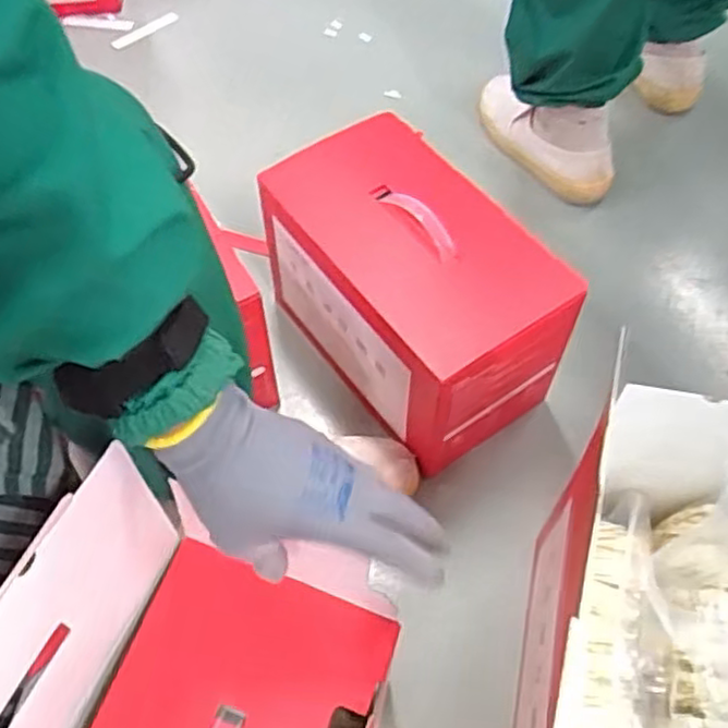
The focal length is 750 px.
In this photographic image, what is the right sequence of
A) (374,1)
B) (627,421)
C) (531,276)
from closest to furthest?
1. (627,421)
2. (531,276)
3. (374,1)

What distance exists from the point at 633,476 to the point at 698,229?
0.477 metres

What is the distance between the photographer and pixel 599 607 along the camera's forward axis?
58.7 cm

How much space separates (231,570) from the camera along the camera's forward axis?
52.4cm

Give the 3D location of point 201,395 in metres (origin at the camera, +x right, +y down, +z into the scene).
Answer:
(-0.081, 0.015, 0.371)

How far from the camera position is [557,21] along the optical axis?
32.71 inches

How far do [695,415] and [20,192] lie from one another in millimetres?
452

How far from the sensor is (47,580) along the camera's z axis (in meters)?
0.396

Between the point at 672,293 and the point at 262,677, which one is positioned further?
the point at 672,293

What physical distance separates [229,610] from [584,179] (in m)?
0.741

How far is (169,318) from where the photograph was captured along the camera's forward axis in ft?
1.159

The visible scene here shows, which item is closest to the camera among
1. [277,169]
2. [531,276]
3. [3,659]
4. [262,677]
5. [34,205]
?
[34,205]

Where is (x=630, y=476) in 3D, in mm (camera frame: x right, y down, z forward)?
(218, 92, 619)

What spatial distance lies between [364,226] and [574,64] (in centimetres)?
33.8

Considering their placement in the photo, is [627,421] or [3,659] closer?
[3,659]

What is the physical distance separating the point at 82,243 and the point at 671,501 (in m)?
0.526

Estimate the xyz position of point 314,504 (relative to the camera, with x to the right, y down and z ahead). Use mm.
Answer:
(-27, 76, 408)

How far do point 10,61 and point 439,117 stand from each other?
960 mm

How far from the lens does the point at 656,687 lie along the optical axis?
0.539m

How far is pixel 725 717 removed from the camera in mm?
534

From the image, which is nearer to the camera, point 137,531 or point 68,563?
point 68,563

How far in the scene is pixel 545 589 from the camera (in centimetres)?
63.2

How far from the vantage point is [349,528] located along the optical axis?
0.426m
